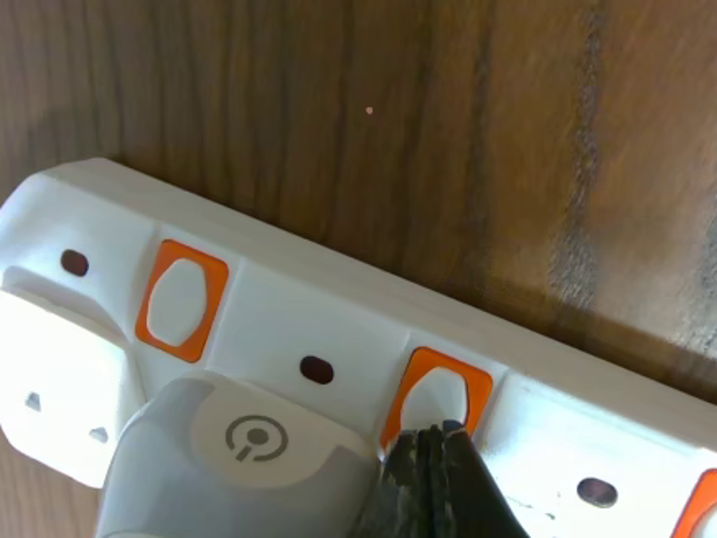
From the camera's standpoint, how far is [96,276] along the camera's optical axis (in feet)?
0.37

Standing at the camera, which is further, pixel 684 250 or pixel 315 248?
pixel 315 248

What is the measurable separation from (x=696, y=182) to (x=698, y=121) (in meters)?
0.01

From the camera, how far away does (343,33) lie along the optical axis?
0.325 ft

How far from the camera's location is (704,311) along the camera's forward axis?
0.09m

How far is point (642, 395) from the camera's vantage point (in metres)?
0.09

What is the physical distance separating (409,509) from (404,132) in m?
0.07

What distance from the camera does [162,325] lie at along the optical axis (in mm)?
111

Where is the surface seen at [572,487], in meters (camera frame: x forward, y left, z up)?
(0.091, -0.038, -0.039)

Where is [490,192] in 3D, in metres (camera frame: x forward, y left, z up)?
(0.100, -0.025, 0.015)

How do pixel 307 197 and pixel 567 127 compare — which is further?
pixel 307 197

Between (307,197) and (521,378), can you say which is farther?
(307,197)

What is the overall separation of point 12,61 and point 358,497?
123 millimetres

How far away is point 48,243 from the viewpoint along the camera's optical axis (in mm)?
115

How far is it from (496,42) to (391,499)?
0.07 m

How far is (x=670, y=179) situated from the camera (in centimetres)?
8.7

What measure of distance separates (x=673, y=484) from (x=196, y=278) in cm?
9.5

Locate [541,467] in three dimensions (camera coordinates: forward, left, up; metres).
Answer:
(0.092, -0.033, -0.035)

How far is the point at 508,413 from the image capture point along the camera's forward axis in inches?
3.65

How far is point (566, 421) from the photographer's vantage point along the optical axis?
9.0 centimetres

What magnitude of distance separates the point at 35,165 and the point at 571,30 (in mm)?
127
